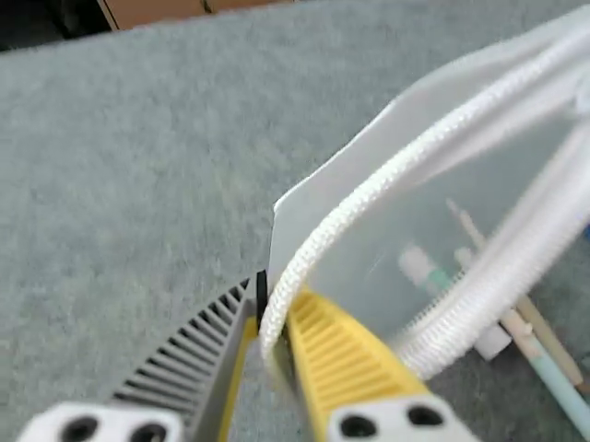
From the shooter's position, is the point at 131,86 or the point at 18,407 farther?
the point at 131,86

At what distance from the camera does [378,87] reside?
38.6cm

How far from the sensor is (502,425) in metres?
0.241

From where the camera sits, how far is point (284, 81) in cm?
40.3

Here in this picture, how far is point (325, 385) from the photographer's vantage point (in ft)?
0.282

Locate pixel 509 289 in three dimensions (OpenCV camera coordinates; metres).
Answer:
(0.053, 0.017, 0.102)

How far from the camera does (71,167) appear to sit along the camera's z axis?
14.76 inches

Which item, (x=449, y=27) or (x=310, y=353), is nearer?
(x=310, y=353)

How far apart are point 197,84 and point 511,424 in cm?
37.8

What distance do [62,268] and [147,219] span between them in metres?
0.073

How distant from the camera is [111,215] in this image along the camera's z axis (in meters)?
0.344

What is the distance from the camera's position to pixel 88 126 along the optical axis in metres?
0.399

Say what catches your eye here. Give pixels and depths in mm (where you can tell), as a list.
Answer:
- glue stick (417,265)
- pencils (544,336): 256 mm

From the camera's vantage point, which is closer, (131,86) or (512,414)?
(512,414)

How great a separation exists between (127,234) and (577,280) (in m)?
0.328

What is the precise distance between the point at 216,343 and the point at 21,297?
28.8cm

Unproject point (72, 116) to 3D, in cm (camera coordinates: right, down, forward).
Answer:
(-21.6, -10.3, 40.9)

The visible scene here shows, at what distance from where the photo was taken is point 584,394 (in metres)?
0.243
